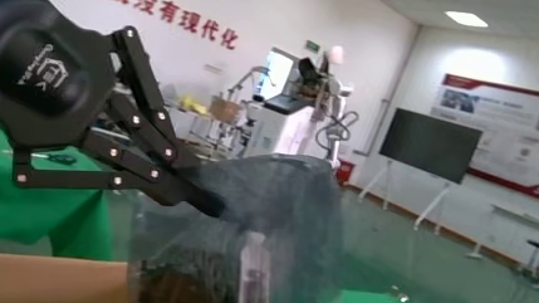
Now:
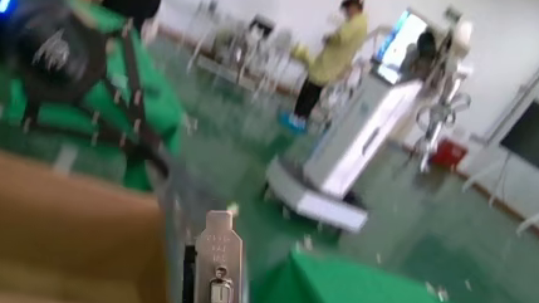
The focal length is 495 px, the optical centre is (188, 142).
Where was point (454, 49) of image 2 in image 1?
[332, 72]
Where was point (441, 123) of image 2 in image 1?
[339, 140]
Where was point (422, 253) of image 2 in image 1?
[346, 268]
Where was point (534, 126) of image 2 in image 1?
[404, 131]
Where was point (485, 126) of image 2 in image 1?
[362, 140]
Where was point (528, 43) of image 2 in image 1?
[379, 61]
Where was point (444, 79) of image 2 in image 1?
[330, 100]
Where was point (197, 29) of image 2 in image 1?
hidden
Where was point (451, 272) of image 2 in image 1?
[376, 280]
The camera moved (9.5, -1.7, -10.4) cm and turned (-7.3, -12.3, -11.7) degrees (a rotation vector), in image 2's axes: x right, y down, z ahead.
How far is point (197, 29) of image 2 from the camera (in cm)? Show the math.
Match in image 1: hidden, so can't triangulate
Estimated depth ≈ 652.9 cm
